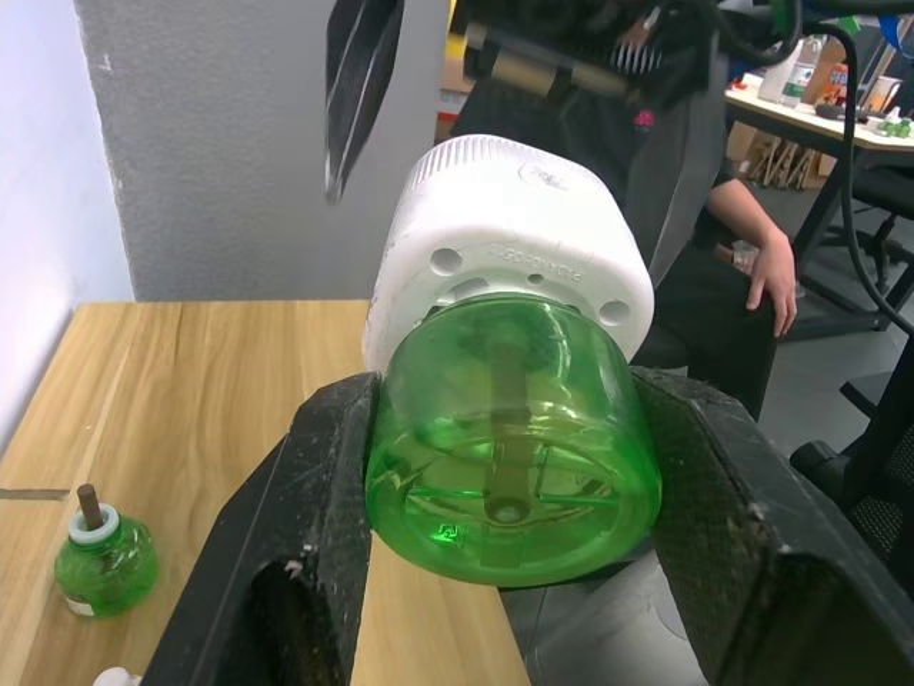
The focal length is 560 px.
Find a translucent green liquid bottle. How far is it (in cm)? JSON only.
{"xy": [511, 475], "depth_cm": 7.9}
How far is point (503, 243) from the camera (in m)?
0.09
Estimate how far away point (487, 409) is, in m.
0.07
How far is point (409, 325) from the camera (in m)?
0.10
